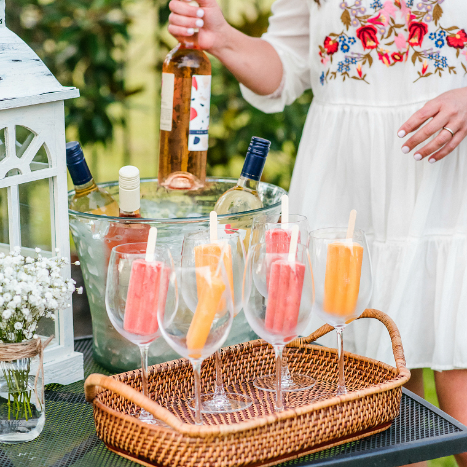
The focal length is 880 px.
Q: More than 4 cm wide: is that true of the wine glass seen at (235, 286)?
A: yes
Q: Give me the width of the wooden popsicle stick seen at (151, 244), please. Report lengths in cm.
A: 0.9
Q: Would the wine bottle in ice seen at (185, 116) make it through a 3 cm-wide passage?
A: no
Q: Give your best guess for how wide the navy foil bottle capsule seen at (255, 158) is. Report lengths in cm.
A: 2.8
